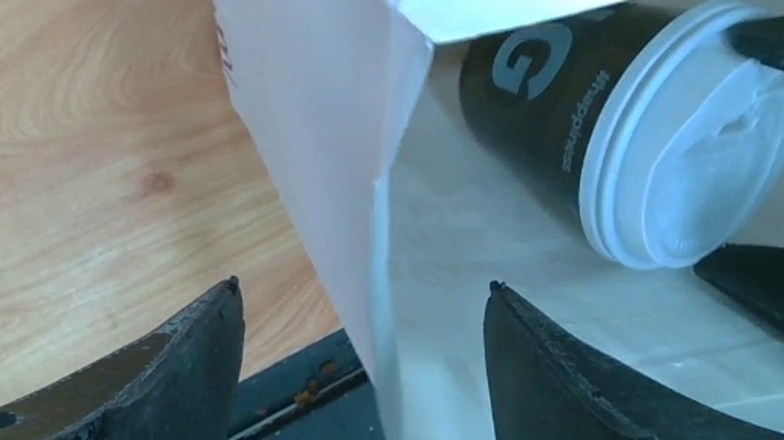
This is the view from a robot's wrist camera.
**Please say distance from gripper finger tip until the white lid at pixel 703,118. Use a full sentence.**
The white lid at pixel 703,118 is located 11.2cm from the end effector's fingertips.

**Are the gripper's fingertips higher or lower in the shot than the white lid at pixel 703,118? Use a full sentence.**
In the shot, the gripper's fingertips appear lower than the white lid at pixel 703,118.

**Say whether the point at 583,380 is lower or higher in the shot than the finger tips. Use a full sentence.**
The point at 583,380 is lower in the shot.

